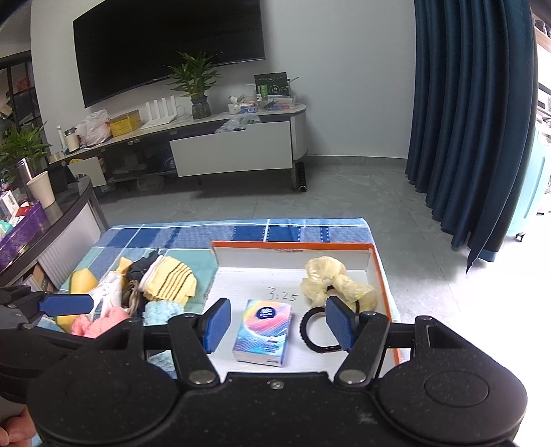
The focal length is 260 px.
A straight line from the long low media console near 234,144 to the potted plant near 194,86 would be 474 mm long.
A straight line from the pale wall near 344,69 to the large dark television near 165,45 would be 1096 mm long.
The potted plant near 194,86 has a depth from the camera of 1180 mm.
